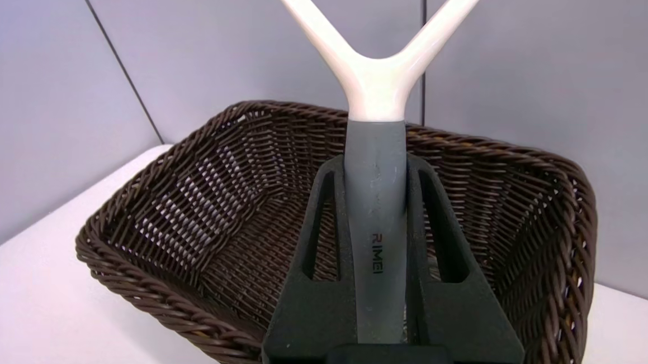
In this image, the depth of the spot at pixel (262, 111) is roughly thirty-four centimetres.
Checking the spot at pixel (379, 286) against the spot at pixel (492, 229), the farther from the camera turns out to be the spot at pixel (492, 229).
The white Y-shaped peeler at (377, 86) lies at roughly ten centimetres from the camera.
In this image, the depth of the spot at pixel (37, 272) is roughly thirty-seven centimetres.
